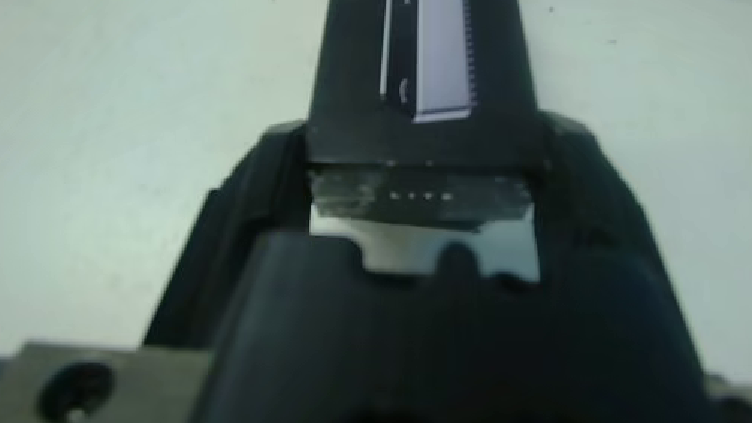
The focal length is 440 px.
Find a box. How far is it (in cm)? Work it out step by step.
Pixel: (425, 121)
Edge pixels: (320, 57), (528, 66)
Span in pixels = sqrt((528 - 320)^2 + (66 - 57)^2) = 208 px
Physical span ≈ 5.3 cm
Depth = focal length * physical span / span in pixels = 440 * 5.3 / 208 = 11.2 cm
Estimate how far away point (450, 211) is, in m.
0.111
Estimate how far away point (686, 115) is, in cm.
18.3
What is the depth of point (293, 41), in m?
0.192
